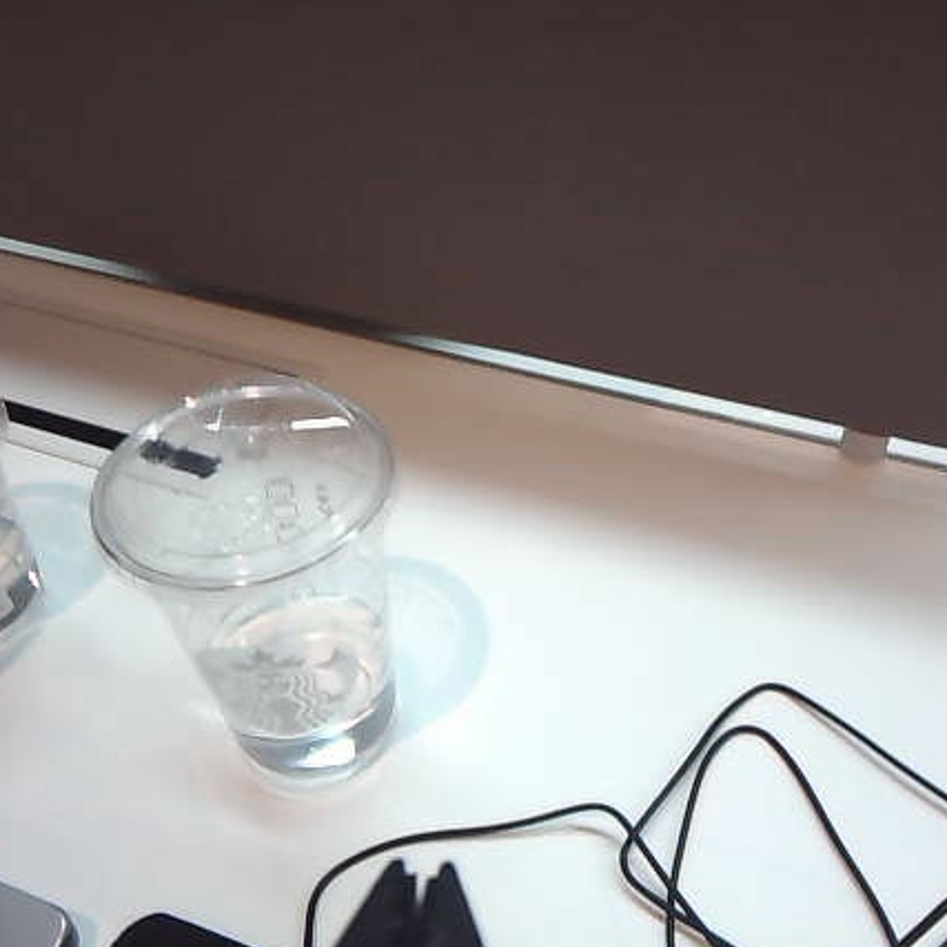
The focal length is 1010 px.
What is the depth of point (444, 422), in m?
0.565
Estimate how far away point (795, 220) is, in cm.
43.5
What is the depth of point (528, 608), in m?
0.469
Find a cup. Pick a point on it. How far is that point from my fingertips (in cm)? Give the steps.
Where the fingertips would meet: at (426, 906), depth ~ 9.6 cm
Cup: at (238, 506), depth ~ 31.6 cm
Ahead = object depth - fingertip depth = 31.6 - 9.6 = 22.0 cm
Right of the fingertips ~ -7.9 cm
Down from the fingertips ~ -3.9 cm
Distance = sqrt(ahead**2 + right**2 + down**2) = sqrt(22.0**2 + (-7.9)**2 + (-3.9)**2) = 23.7 cm
